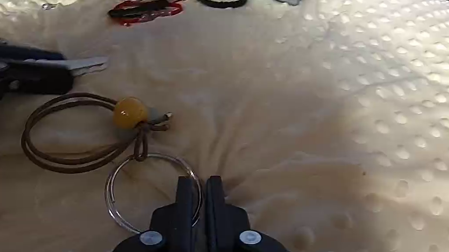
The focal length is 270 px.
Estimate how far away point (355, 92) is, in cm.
15.8
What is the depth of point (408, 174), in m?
0.112
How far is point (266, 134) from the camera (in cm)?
13.7
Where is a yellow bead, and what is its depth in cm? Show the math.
Location: (130, 110)
Edge pixels: (114, 122), (143, 104)
Apparent span = sqrt((143 - 114)^2 + (122 - 104)^2) = 34 px
True span: about 1.8 cm
Depth = focal length * true span / apparent span = 270 * 1.8 / 34 = 14.3 cm
